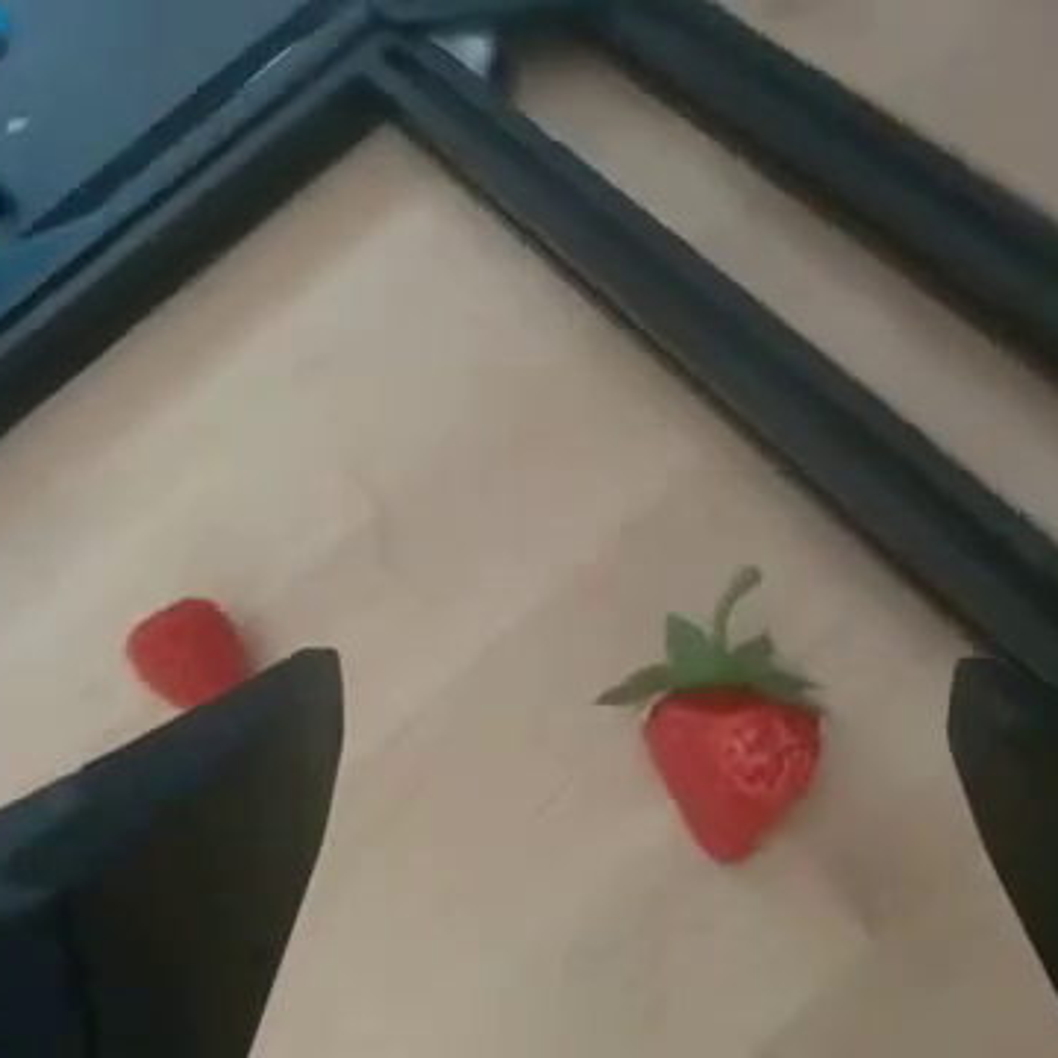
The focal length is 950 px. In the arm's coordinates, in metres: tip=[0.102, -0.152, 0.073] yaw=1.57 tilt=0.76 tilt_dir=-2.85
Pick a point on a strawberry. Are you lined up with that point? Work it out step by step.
Strawberry: at (730, 747)
Where the gripper would land if it went straight down: (738, 773)
Offset right in the picture ≈ -0.001 m
Offset up in the picture ≈ 0.004 m
Picture right, in the arm's axes = (cos(yaw), sin(yaw)) = (cos(1.57), sin(1.57)) = (0.001, 1.000)
Picture up, in the arm's axes = (-sin(yaw), cos(yaw)) = (-1.000, 0.001)
Move = offset right · picture right + offset up · picture up = -0.001 · (0.001, 1.000) + 0.004 · (-1.000, 0.001) = (-0.004, -0.001) m
Goal = tip + move = (0.102, -0.152) + (-0.004, -0.001) = (0.098, -0.153) m
Distance to move = √((-0.004)² + (-0.001)²) = 0.004 m
Lined up (within 0.02 m)? 0.004 < 0.02, so yes
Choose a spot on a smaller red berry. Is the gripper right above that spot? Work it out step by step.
Smaller red berry: at (186, 648)
Where the gripper would land if it went straight down: (738, 773)
Offset right in the picture ≈ -0.127 m
Offset up in the picture ≈ 0.032 m
Picture right, in the arm's axes = (cos(yaw), sin(yaw)) = (cos(1.57), sin(1.57)) = (0.001, 1.000)
Picture up, in the arm's axes = (-sin(yaw), cos(yaw)) = (-1.000, 0.001)
Move = offset right · picture right + offset up · picture up = -0.127 · (0.001, 1.000) + 0.032 · (-1.000, 0.001) = (-0.032, -0.127) m
Goal = tip + move = (0.102, -0.152) + (-0.032, -0.127) = (0.070, -0.279) m
Distance to move = √((-0.032)² + (-0.127)²) = 0.131 m
Lined up (within 0.02 m)? 0.131 ≥ 0.02, so no
